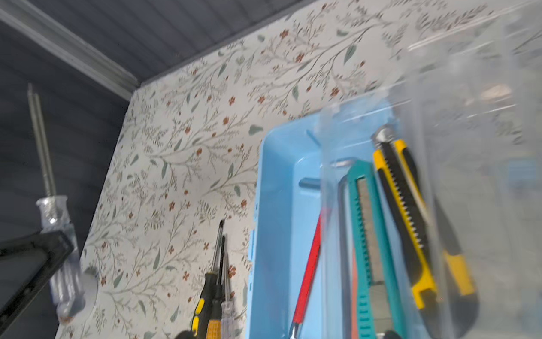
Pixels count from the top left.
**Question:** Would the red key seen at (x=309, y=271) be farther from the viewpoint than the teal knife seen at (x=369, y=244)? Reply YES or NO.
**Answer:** YES

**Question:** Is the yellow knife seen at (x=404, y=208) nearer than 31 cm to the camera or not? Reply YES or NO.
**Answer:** YES

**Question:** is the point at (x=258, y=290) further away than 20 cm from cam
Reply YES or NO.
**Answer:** YES

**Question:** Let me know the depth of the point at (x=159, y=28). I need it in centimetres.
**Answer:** About 68.8 cm.

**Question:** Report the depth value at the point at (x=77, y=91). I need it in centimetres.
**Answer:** Its depth is about 76.7 cm.

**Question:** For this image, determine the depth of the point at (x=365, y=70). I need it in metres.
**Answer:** 0.398 m from the camera.

